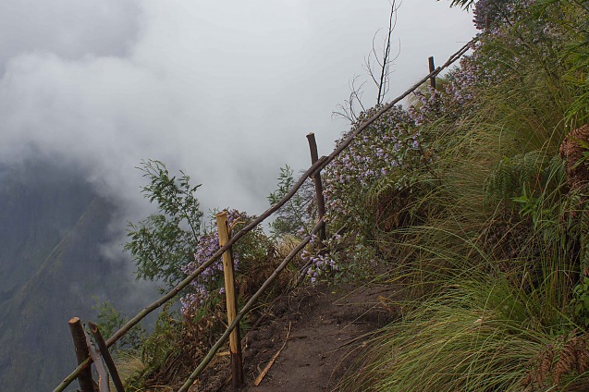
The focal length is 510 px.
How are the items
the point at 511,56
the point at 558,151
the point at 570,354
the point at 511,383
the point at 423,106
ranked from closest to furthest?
the point at 570,354 → the point at 511,383 → the point at 558,151 → the point at 511,56 → the point at 423,106

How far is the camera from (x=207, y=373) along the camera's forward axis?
4.15 meters

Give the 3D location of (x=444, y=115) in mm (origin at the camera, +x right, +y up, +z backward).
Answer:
(1418, 767, -4888)

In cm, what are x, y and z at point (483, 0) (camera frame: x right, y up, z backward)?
(267, 278, -731)

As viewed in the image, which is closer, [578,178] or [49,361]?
[578,178]

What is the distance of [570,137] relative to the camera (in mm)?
2428

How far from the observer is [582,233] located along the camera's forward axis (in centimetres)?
237

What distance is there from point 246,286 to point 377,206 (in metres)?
1.58

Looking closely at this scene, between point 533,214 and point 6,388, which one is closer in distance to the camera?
point 533,214

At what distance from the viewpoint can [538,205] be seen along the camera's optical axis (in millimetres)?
2670

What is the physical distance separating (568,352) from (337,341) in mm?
2142

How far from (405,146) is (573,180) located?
1758mm

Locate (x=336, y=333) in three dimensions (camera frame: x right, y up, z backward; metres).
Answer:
(0.31, -1.04, -3.90)

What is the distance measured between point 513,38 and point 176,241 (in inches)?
179

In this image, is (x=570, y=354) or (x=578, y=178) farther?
(x=578, y=178)

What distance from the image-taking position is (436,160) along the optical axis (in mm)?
3983

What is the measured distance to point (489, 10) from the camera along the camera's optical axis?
4.65m

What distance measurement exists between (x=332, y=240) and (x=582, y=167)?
232cm

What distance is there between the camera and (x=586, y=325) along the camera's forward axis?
2.29 m

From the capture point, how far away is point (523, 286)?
9.01 feet

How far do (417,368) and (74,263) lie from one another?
240ft

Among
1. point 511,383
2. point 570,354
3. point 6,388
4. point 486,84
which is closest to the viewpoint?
point 570,354

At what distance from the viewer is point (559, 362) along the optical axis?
180 centimetres
